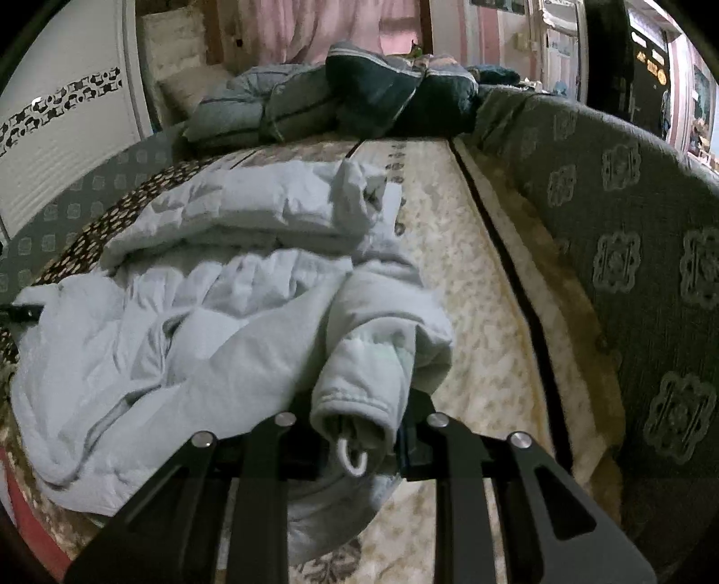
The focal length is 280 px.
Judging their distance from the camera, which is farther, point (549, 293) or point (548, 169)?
point (548, 169)

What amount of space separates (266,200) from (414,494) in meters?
0.308

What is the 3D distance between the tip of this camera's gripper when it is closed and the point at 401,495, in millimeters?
106

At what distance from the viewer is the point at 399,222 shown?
16.45 inches

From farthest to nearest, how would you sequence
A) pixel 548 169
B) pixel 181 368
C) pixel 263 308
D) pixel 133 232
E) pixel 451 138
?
pixel 451 138 > pixel 548 169 > pixel 133 232 > pixel 263 308 > pixel 181 368

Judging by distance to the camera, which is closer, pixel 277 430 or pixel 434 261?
pixel 277 430

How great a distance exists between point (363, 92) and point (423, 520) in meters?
1.046

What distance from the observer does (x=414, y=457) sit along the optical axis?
0.067m

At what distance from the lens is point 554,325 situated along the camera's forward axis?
230 millimetres

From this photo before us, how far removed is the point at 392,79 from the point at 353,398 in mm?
1041

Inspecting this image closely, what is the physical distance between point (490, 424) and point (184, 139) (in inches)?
67.97

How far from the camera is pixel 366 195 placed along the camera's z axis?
1.029ft

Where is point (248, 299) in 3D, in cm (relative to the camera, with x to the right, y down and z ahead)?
(-10.4, 0.3, 24.7)

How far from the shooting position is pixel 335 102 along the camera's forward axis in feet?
2.906

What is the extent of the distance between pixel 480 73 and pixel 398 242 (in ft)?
3.964

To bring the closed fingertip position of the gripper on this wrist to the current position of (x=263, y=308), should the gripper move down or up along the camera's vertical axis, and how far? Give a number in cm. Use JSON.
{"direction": "up", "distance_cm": 2.5}

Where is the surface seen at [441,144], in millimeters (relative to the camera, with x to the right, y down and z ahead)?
(255, -473, 748)

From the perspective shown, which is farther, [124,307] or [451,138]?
[451,138]

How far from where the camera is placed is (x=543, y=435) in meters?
0.161

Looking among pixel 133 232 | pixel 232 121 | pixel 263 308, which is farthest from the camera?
pixel 232 121

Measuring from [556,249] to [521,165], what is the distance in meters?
0.254

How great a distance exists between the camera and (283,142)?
987mm

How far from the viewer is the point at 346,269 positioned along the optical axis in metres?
0.291

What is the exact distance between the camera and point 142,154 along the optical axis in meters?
0.915

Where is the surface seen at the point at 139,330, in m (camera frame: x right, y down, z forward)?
(-0.233, 0.037, 0.225)

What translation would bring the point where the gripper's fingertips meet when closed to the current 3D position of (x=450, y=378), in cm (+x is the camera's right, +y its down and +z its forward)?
(7.5, 3.3, 8.7)

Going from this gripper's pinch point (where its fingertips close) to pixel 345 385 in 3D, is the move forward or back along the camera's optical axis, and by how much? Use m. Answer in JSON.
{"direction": "back", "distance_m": 0.053}
